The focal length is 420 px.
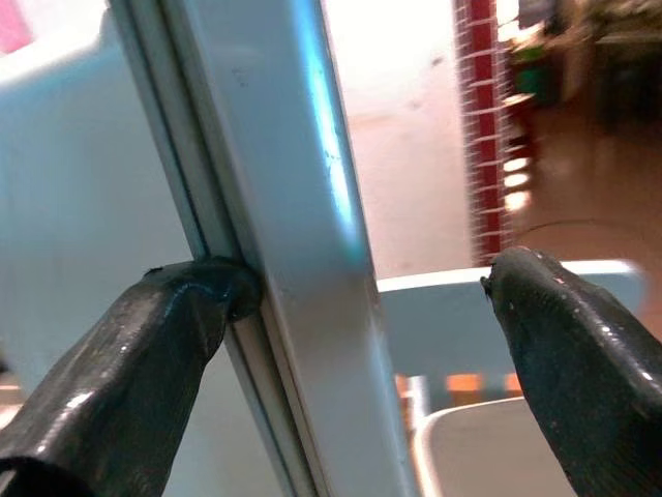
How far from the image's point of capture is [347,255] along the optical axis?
0.342 feet

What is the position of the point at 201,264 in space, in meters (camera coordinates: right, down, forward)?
(-0.025, 0.004, 0.081)

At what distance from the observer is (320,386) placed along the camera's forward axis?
11.0 cm

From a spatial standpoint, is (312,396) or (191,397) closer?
(191,397)

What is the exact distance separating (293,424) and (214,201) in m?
0.065

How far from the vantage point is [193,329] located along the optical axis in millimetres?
77

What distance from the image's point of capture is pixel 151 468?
0.065m

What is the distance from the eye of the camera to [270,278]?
9.7cm

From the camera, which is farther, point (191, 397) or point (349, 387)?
point (349, 387)

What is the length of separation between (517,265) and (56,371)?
8.5cm

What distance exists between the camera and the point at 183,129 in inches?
3.40

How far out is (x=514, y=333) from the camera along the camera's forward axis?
8.9 cm

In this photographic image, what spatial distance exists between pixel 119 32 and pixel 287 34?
0.106 feet

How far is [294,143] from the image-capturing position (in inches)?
3.60

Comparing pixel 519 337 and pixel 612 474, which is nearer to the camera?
pixel 612 474

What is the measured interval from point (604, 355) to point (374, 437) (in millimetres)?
80

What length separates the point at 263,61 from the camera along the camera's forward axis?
84mm

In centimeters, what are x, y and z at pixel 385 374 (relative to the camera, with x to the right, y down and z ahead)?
(1.6, 3.8, 12.3)

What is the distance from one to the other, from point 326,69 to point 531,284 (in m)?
0.062

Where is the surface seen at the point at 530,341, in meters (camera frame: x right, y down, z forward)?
(0.040, 0.019, 0.083)
